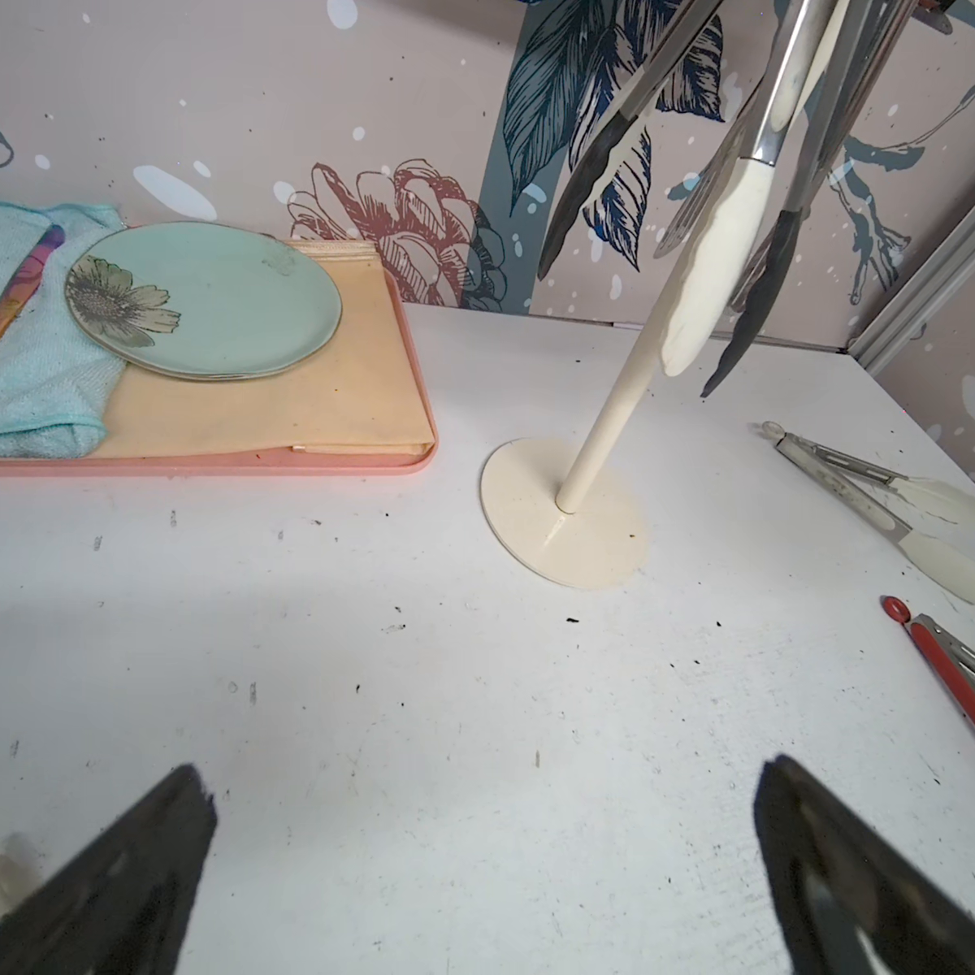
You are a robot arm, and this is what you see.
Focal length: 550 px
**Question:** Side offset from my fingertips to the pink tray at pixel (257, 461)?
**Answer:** Left: 14.6 centimetres

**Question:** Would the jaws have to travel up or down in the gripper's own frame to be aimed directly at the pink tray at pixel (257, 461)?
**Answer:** Down

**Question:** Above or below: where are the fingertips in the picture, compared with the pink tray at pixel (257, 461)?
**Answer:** Below

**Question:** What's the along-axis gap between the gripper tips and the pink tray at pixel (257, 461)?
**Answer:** 27.3 centimetres

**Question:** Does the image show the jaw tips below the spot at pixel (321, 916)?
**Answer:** No

